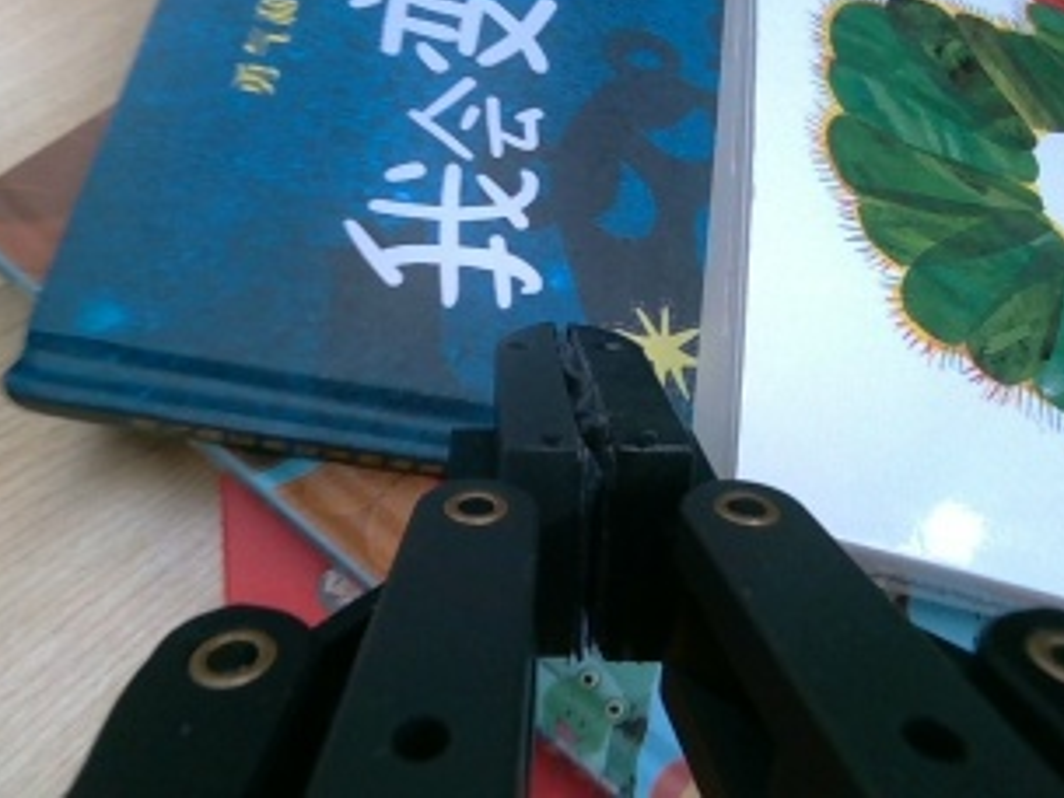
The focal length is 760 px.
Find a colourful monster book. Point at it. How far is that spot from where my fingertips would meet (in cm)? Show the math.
Where the fingertips would meet: at (555, 421), depth ≈ 11.2 cm
Colourful monster book: at (400, 176), depth ≈ 13.6 cm
Forward = object depth - fingertip depth = 13.6 - 11.2 = 2.4 cm
Right of the fingertips ≈ -2.5 cm
Down from the fingertips ≈ -4.2 cm
Straight-line distance = √(forward² + right² + down²) = √(2.4² + (-2.5)² + (-4.2)²) = 5.4 cm
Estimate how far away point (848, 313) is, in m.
0.121
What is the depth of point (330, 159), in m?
0.135
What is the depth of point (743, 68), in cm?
15.1
